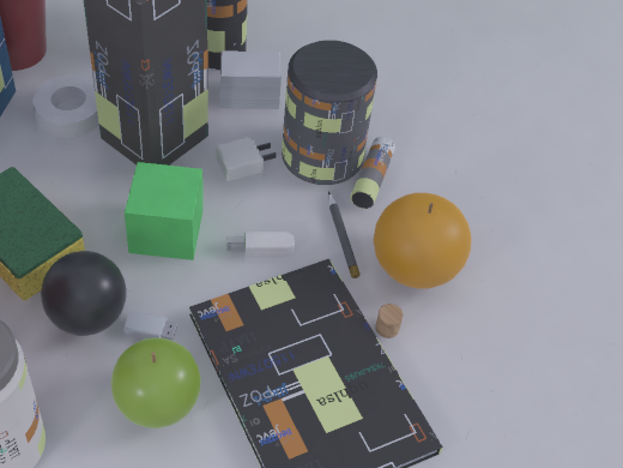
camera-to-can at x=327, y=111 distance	800 mm
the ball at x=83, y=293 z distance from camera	717 mm
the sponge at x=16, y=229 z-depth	775 mm
